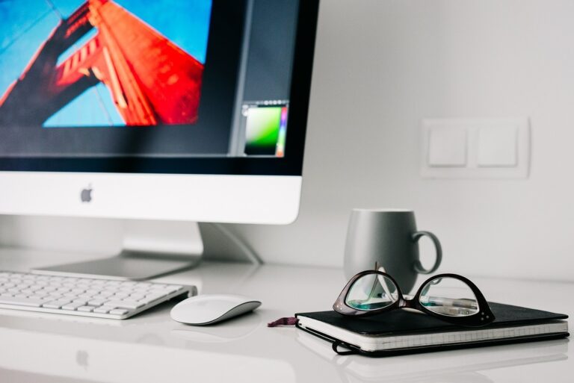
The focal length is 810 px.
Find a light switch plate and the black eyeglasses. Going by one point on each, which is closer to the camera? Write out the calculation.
Light switch plate: pixel (475, 148), depth ≈ 109.9 cm
Black eyeglasses: pixel (425, 300), depth ≈ 70.9 cm
Depths: 70.9 < 109.9
Answer: black eyeglasses
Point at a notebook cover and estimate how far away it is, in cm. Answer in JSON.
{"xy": [430, 325], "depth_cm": 68.3}
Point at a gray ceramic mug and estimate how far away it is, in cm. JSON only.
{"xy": [386, 245], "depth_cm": 90.2}
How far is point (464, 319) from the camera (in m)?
0.684
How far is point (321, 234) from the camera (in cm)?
118.3
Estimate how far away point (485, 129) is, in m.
1.096
